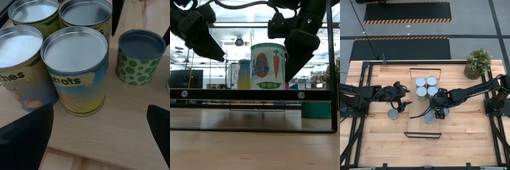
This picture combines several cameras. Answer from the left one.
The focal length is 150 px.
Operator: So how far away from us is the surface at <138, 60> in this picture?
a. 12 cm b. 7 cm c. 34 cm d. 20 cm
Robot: d
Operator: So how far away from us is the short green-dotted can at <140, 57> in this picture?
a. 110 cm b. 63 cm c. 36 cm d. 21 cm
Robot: d
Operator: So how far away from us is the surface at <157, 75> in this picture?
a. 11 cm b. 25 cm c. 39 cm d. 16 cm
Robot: b
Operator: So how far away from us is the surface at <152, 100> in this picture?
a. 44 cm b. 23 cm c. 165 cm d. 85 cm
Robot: b
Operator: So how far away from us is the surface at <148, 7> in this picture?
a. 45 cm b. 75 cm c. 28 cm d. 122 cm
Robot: a
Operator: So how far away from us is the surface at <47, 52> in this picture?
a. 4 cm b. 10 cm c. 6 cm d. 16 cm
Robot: d
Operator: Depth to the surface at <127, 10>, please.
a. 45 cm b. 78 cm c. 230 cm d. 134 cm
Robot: a
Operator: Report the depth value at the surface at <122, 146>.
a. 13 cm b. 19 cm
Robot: b
